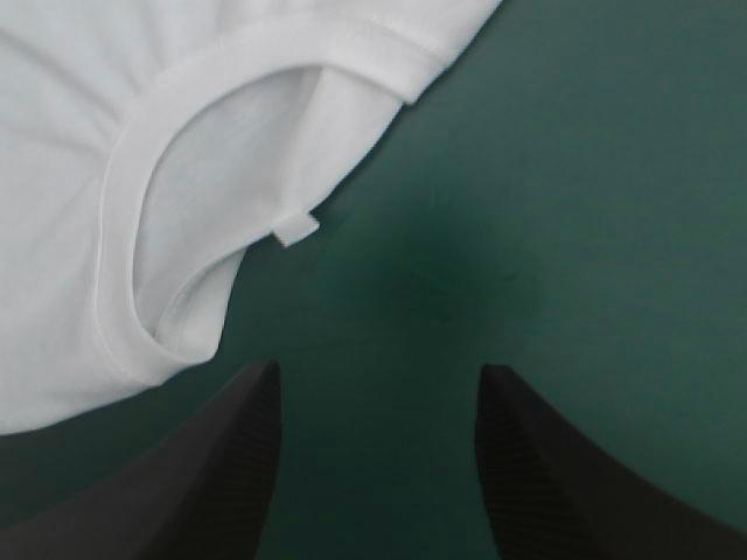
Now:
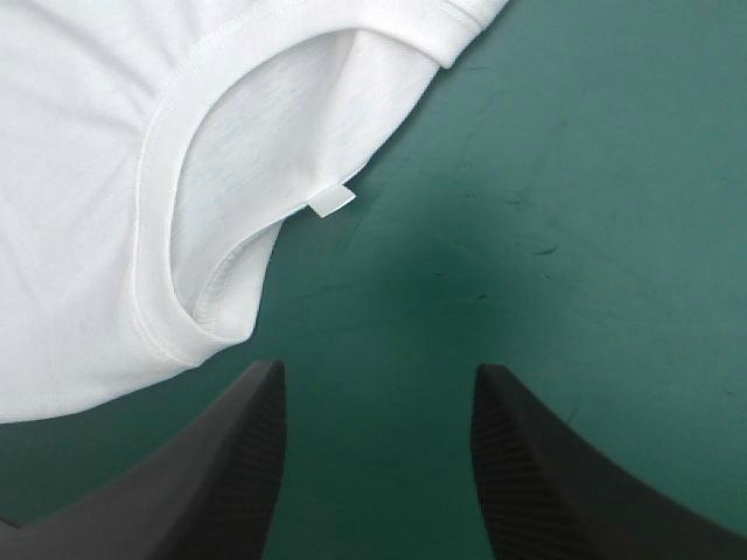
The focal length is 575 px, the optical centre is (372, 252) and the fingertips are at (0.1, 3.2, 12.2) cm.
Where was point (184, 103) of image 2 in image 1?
[149, 128]
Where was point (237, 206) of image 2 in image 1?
[202, 230]
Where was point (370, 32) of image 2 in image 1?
[336, 68]
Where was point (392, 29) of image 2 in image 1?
[358, 66]
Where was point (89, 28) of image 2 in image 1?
[52, 52]
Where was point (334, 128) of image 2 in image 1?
[299, 158]
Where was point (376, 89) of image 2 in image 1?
[341, 122]
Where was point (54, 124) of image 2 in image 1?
[16, 144]
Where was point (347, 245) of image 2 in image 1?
[313, 270]
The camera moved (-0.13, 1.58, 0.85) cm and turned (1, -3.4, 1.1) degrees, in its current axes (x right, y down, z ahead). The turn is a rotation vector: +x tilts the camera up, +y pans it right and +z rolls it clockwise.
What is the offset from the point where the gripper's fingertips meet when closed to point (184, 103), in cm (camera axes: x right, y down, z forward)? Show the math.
Same point in image 1: (149, 128)
Lens distortion: small
With the camera's turn undone = (149, 128) rotated by (-1, 3.4, -1.1) degrees = (186, 145)
Shift in y = 145 - 103 = 42 px
Pixels from centre = 145 - 252 = -107 px
Depth = (focal length · move down - pixels from centre · move ahead) / shift = (575 · 1.58 - (-107) · 0.85) / 42 = (908.5 - (-90.95)) / 42 = 999.45 / 42 = 23.8 cm
Right of the camera = (x - centre x) · depth / focal length = (184 - 372) · 23.8 / 575 = -7.8 cm
Down from the camera = (y - centre y) · depth / focal length = (103 - 252) · 23.8 / 575 = -6.2 cm
From the fingertips = (right, down, depth) - fingertips = (-7.8, -6.2, 23.8) - (0.1, 3.2, 12.2) = (-7.9, -9.4, 11.6) cm
Between the fingers? no
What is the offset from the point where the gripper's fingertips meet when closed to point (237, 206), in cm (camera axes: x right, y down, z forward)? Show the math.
Same point in image 1: (202, 230)
Lens distortion: small
With the camera's turn undone = (202, 230) rotated by (-1, 3.4, -1.1) degrees = (238, 243)
Shift in y = 243 - 206 = 37 px
Pixels from centre = 243 - 252 = -9 px
Depth = (focal length · move down - pixels from centre · move ahead) / shift = (575 · 1.58 - (-9) · 0.85) / 37 = (908.5 - (-7.65)) / 37 = 916.15 / 37 = 24.8 cm
Right of the camera = (x - centre x) · depth / focal length = (237 - 372) · 24.8 / 575 = -5.8 cm
Down from the camera = (y - centre y) · depth / focal length = (206 - 252) · 24.8 / 575 = -2.0 cm
From the fingertips = (right, down, depth) - fingertips = (-5.8, -2.0, 24.8) - (0.1, 3.2, 12.2) = (-5.9, -5.2, 12.6) cm
Between the fingers? no
